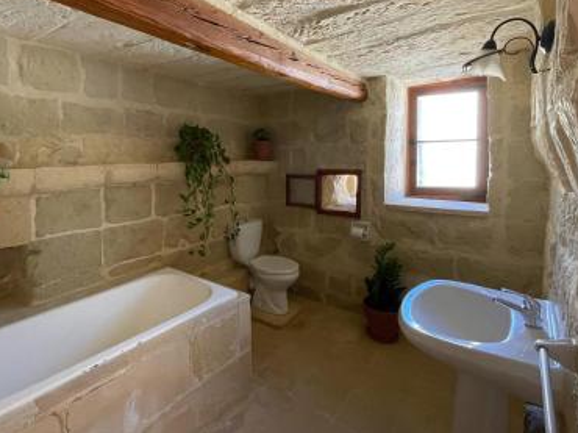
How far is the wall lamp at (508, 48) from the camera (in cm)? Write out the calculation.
Opposite edges: (461, 66), (549, 68)
Actual size ~ 31.1 cm
Apparent size = sqrt((549 - 461)**2 + (68 - 66)**2) = 88 px
Focal length ~ 310 px
Distance = focal length * actual size / apparent size = 310 * 31.1 / 88 = 109.6 cm
